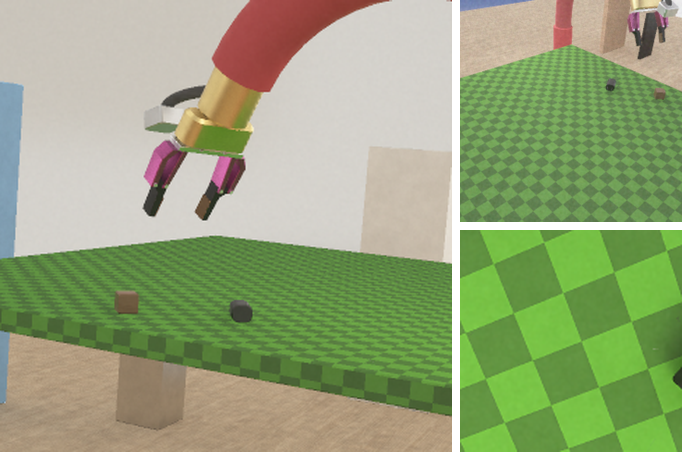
Input: Where along the depth axis is the spot at pixel column 533, row 264, counting from the camera?
1) 22.7 cm 2) 14.3 cm
Output: 1)
Input: Say the depth of the spot at pixel column 584, row 319.
1) 35.4 cm 2) 23.5 cm
Output: 2)
Input: Find the distance between the spot at pixel column 596, row 394 and the camera.
1) 35.2 cm 2) 24.4 cm
Output: 2)
